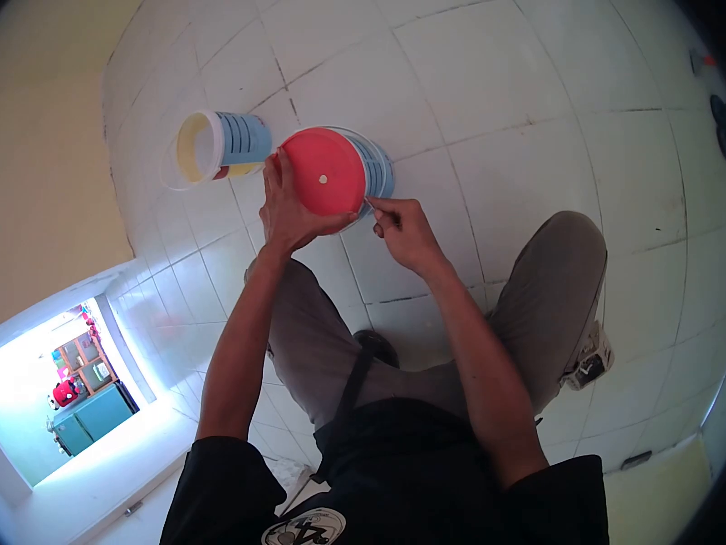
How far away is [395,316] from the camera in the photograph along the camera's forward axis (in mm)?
695

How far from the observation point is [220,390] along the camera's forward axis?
29.5 cm

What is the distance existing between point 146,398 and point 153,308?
181.7 cm

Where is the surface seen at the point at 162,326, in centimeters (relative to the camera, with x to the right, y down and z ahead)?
(-126.3, 34.9, 141.2)

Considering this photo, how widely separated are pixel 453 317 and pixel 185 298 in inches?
48.02

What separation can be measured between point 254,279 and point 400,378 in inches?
10.77

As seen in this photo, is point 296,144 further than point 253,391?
Yes

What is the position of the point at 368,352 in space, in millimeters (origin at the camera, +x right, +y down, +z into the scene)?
(10, 131, 444)

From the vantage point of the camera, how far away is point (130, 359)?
2.124 meters

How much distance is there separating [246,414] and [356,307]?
1.460 ft

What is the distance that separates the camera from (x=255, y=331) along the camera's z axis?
35.2cm

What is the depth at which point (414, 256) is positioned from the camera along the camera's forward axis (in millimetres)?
356

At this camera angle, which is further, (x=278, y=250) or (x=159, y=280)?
(x=159, y=280)

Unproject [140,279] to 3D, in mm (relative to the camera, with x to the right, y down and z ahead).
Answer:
(-1377, 44, 1335)

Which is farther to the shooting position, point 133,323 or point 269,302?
point 133,323

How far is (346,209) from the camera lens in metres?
0.430

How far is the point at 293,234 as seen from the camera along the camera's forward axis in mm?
405

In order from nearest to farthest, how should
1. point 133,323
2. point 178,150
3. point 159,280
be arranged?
point 178,150 < point 159,280 < point 133,323

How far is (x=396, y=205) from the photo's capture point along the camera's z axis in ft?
1.246

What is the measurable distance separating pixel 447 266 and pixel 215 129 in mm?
528

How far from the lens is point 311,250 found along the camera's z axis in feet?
2.347

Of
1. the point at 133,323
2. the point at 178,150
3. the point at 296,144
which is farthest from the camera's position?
the point at 133,323

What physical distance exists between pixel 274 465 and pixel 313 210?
1.483 metres
